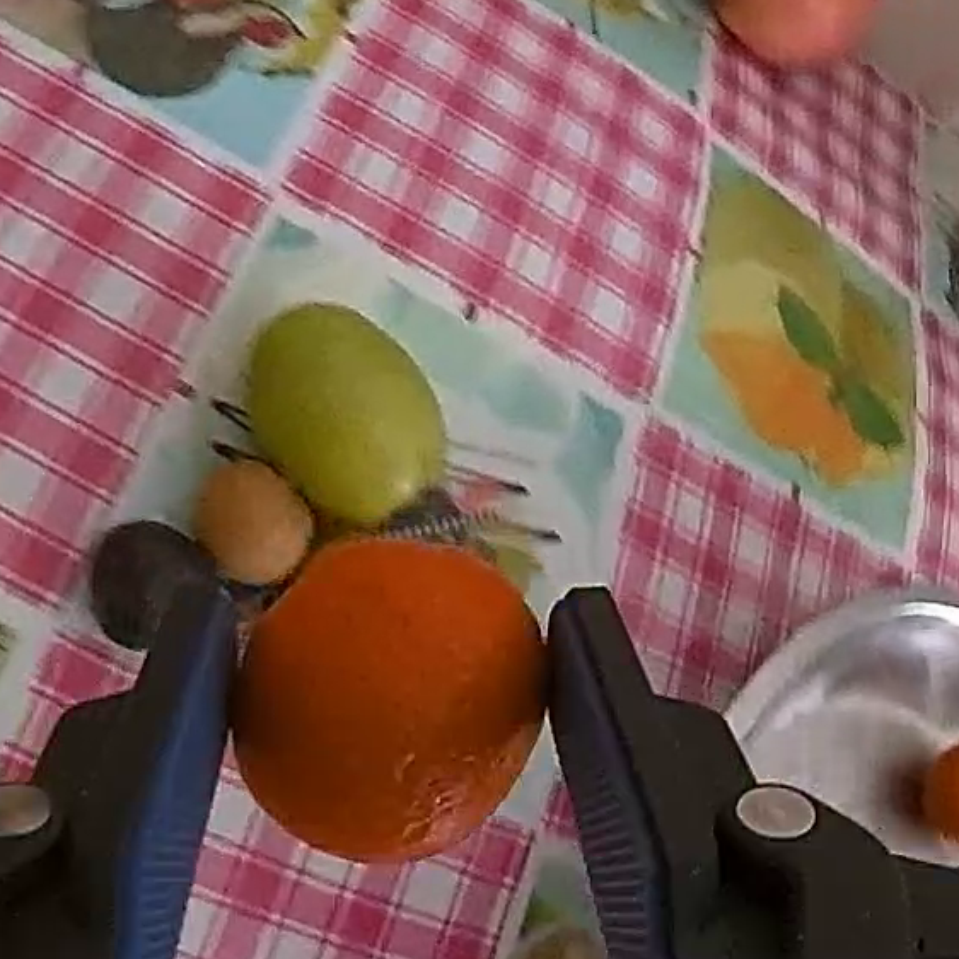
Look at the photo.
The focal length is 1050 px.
the green fruit located at (345, 412) width estimate:
4.9 cm
depth at the dark fruit located at (147, 565):
20.4 cm
camera-to-green fruit located at (345, 412) distance:
22.0 cm
camera range to the orange located at (393, 688):
10.3 cm
